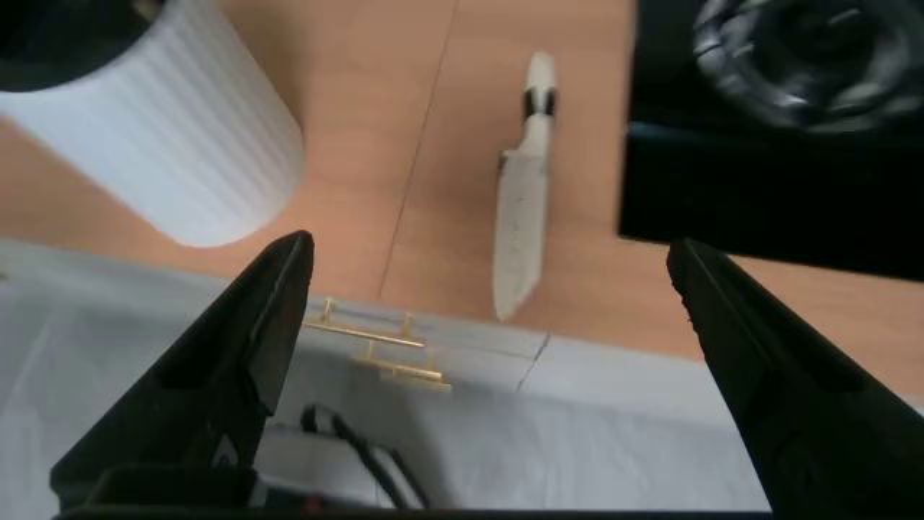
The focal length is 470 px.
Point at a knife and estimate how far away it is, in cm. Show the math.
Pixel: (517, 226)
Opposite edges: (498, 184), (547, 188)
Span in the image = √((547 - 498)² + (188 - 184)²) = 49 px
Physical span ≈ 4.5 cm
Distance = focal length · physical span / span in the image = 470 · 4.5 / 49 = 43.2 cm
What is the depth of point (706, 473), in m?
1.007
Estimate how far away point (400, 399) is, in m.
0.899
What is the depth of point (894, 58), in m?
0.445
